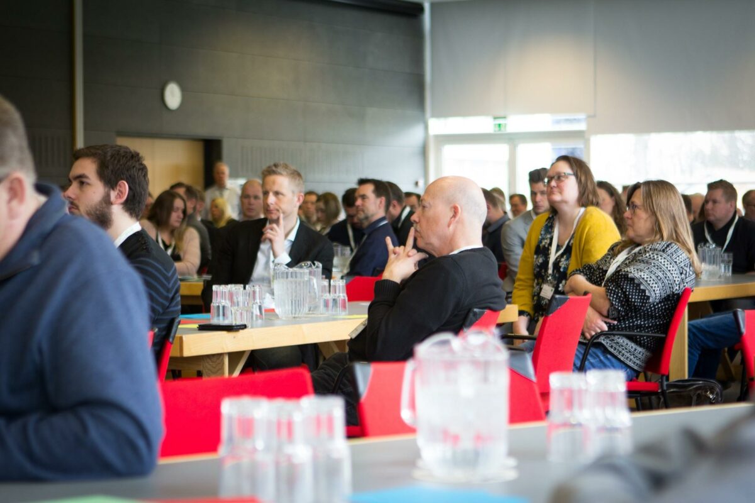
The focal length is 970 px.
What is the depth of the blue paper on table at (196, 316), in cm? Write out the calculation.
Opposite edges: (180, 316), (209, 316)
Physical size: about 14.3 cm
Size in the image = 209 - 180 = 29 px
Distance from the camera = focal length * physical size / size in the image = 970 * 14.3 / 29 = 478.3 cm
